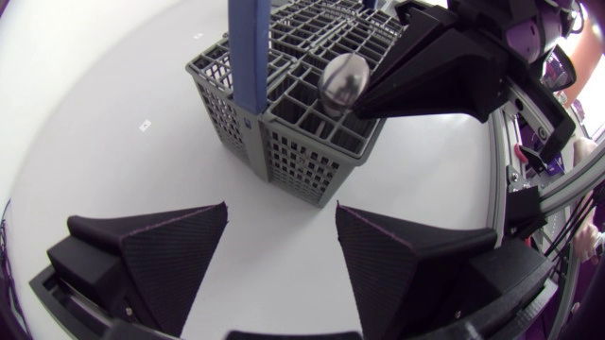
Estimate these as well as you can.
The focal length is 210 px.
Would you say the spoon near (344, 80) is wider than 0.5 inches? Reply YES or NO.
YES.
